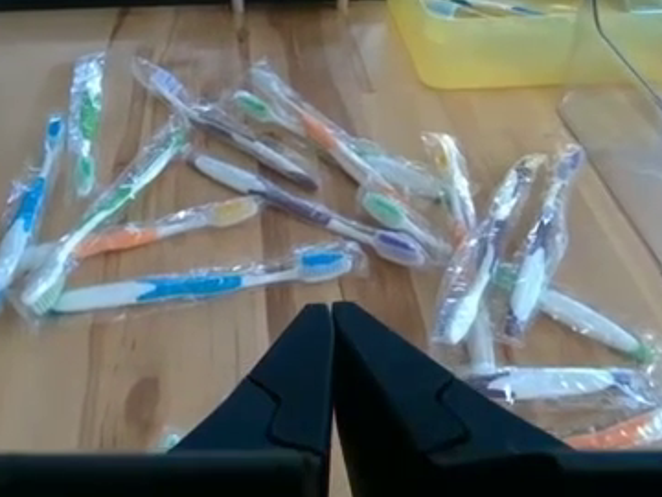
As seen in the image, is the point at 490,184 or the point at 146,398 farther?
the point at 490,184

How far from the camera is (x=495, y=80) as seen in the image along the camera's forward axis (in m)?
0.498

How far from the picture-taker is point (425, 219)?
0.387 m

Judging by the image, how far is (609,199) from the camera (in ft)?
1.374

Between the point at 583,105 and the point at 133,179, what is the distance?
0.359 metres

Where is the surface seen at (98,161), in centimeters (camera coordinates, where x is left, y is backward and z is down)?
(16.6, -41.1, -6.2)

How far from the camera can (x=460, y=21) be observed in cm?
45.1

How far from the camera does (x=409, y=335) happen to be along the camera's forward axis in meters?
0.331

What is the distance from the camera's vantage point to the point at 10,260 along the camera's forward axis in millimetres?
332

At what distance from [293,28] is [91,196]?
0.278m

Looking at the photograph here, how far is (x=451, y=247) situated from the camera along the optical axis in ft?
1.211

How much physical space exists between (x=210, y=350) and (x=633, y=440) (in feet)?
0.684

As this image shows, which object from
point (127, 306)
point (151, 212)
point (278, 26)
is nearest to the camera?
point (127, 306)

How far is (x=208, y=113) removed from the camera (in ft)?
1.477

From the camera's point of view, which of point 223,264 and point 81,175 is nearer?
point 223,264

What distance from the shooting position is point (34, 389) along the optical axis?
0.955 ft

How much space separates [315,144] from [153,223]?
13.5cm

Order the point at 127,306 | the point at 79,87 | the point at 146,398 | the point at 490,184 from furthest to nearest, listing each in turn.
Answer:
the point at 79,87 > the point at 490,184 > the point at 127,306 > the point at 146,398

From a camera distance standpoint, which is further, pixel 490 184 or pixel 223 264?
pixel 490 184

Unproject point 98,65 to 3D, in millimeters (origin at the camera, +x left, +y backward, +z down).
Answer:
(201, -492, -158)

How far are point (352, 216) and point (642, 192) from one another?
20.5 centimetres

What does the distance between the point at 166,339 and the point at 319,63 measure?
0.994 ft

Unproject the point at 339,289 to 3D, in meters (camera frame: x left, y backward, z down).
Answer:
(-0.004, -0.350, 0.024)
